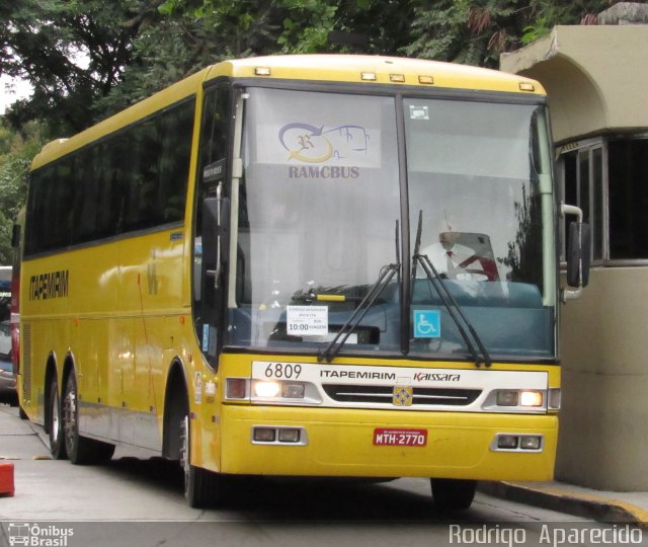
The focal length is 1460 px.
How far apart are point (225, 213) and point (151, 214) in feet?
9.47

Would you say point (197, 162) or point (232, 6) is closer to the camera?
point (197, 162)

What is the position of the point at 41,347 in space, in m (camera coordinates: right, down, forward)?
(-3.59, 0.94, 18.48)

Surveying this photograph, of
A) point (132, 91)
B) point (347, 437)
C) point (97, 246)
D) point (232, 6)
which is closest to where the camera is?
point (347, 437)

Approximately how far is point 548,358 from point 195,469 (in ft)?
9.23

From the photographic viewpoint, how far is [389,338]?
33.5 ft

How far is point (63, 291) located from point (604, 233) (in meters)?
6.54

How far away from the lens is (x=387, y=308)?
1025cm

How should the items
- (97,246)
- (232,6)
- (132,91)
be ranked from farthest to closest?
(132,91), (232,6), (97,246)

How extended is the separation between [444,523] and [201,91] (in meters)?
3.82

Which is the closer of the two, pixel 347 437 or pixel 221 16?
pixel 347 437

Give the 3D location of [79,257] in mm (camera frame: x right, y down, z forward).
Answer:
(-2682, -172, 15977)

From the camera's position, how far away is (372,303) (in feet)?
33.4

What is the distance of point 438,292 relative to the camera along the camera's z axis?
33.9 feet

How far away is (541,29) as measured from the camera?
16312 mm

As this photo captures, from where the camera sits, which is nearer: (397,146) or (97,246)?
(397,146)

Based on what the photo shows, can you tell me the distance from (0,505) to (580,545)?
15.1ft

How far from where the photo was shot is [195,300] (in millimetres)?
11109

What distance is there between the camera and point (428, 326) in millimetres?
10297

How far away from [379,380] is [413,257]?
0.92 meters

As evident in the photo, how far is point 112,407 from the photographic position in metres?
14.2

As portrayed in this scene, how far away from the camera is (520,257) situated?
419 inches

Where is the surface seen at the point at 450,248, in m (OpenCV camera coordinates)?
(0.91, -0.18, 10.46)
